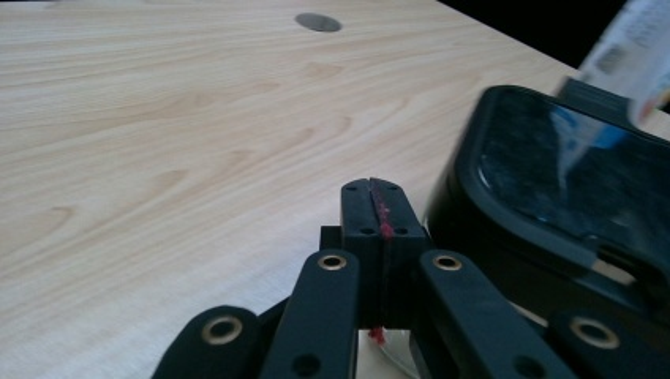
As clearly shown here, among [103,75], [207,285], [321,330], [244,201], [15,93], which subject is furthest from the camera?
[103,75]

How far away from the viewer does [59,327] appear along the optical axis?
117mm

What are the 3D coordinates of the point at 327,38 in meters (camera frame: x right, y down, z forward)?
(-0.007, -0.148, 0.334)

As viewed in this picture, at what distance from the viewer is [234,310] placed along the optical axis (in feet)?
0.202

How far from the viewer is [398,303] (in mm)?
81

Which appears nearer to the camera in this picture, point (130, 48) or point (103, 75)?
point (103, 75)

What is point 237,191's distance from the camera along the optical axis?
175mm

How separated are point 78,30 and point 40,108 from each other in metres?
0.102

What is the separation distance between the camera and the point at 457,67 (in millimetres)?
347

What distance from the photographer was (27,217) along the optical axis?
14.3cm

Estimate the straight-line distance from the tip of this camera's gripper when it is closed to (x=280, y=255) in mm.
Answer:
57

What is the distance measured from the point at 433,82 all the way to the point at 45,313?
30.4cm

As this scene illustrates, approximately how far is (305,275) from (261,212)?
10.5cm

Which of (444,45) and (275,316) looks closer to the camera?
(275,316)

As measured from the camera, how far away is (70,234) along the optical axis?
0.464ft

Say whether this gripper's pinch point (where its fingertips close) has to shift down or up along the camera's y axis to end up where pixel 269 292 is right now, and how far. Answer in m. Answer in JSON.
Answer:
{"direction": "down", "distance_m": 0.035}

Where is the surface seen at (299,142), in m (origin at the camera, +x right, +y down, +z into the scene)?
(-0.022, -0.029, 0.213)

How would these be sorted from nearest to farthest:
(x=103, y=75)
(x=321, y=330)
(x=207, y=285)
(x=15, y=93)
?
1. (x=321, y=330)
2. (x=207, y=285)
3. (x=15, y=93)
4. (x=103, y=75)

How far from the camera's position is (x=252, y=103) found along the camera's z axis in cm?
23.3

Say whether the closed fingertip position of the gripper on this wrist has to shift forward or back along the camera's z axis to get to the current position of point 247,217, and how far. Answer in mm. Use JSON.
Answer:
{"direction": "forward", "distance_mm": 52}

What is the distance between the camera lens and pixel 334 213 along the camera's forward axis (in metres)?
0.177

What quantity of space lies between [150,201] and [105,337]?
0.063 metres

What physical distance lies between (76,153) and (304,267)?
164 millimetres

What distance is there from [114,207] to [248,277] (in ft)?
0.233

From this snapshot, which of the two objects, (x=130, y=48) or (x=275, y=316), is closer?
(x=275, y=316)

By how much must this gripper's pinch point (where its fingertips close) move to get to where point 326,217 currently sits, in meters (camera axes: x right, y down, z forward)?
(-0.014, 0.006, 0.061)

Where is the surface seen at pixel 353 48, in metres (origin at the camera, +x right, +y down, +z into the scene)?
(0.017, -0.137, 0.330)
